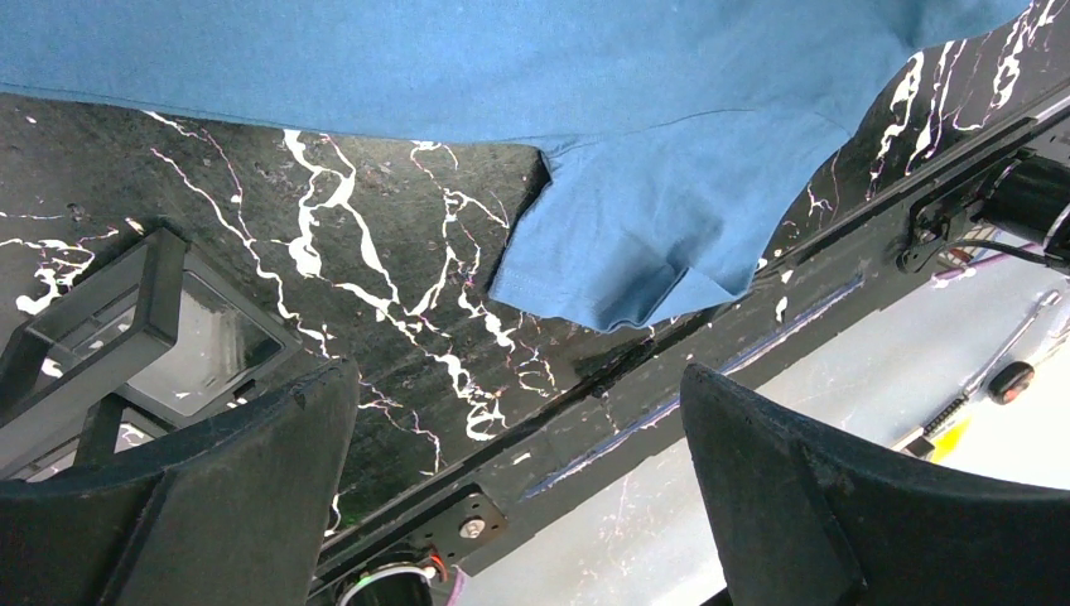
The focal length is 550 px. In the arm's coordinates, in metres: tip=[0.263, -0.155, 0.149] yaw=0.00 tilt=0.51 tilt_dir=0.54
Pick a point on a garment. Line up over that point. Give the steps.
Garment: at (685, 101)
Going straight down, the gripper lands at: (394, 193)
Offset right in the image ≈ 0.148 m
Offset up in the image ≈ 0.026 m
Image right, in the arm's axes = (cos(yaw), sin(yaw)) = (cos(0.00), sin(0.00)) = (1.000, 0.000)
Image up, in the arm's axes = (-sin(yaw), cos(yaw)) = (0.000, 1.000)
Move = offset right × image right + offset up × image up = 0.148 × (1.000, 0.000) + 0.026 × (0.000, 1.000) = (0.148, 0.026) m
Target = tip + move = (0.263, -0.155) + (0.148, 0.026) = (0.411, -0.129) m
Length of the move = √(0.148² + 0.026²) = 0.150 m
Already lined up (within 0.02 m)? 0.150 ≥ 0.02, so no
